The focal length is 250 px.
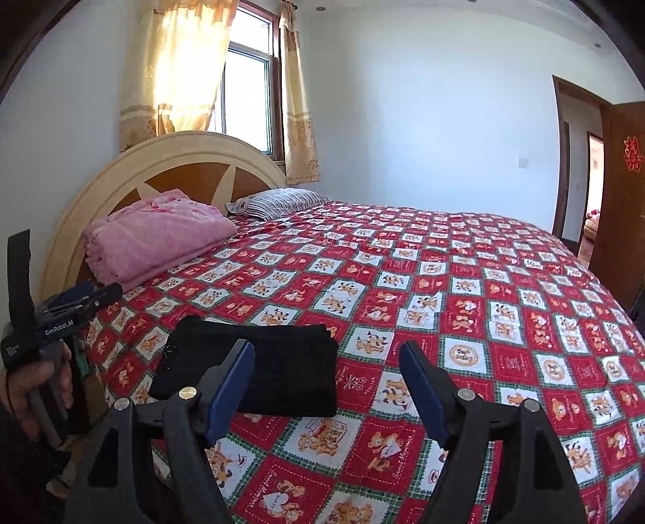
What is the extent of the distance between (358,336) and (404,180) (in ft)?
7.000

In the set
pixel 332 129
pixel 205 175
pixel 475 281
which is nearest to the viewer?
pixel 475 281

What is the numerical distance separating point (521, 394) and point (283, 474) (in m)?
0.346

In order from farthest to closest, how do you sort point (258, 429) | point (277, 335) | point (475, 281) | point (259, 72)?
point (259, 72) > point (475, 281) > point (277, 335) > point (258, 429)

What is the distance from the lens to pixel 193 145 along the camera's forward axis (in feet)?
3.448

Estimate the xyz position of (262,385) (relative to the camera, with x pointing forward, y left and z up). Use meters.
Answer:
(0.303, 0.083, -0.146)

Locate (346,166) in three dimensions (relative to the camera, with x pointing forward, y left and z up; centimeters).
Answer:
(233.8, -21.6, 112.2)

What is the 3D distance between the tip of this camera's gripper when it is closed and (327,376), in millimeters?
222

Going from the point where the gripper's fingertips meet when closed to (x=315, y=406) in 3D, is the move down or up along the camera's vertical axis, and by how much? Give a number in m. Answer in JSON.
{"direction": "down", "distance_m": 0.127}

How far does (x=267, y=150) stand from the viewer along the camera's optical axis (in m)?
1.822

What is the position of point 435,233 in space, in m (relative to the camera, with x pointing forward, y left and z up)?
(0.959, -0.466, 0.185)

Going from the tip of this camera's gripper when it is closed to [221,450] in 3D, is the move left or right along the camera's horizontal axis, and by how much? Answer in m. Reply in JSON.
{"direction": "left", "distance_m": 0.131}

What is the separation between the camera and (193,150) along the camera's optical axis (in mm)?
1060

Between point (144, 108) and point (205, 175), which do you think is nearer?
point (144, 108)

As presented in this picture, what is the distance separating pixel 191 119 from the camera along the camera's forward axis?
1.014 meters

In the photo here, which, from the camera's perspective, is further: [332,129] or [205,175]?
[332,129]

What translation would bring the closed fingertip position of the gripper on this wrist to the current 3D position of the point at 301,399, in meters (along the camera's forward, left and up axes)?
(0.159, 0.031, -0.119)

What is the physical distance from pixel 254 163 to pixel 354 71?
1517 mm

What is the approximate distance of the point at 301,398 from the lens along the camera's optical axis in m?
0.289

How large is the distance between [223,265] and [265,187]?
111.1 centimetres

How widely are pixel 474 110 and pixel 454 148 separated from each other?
46.1 centimetres

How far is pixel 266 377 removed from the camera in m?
0.315

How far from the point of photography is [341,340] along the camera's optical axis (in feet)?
1.379

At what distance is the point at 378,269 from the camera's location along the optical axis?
667mm

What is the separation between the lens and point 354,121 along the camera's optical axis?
208.2 cm

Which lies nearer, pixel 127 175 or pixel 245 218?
pixel 127 175

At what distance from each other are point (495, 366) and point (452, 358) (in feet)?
0.264
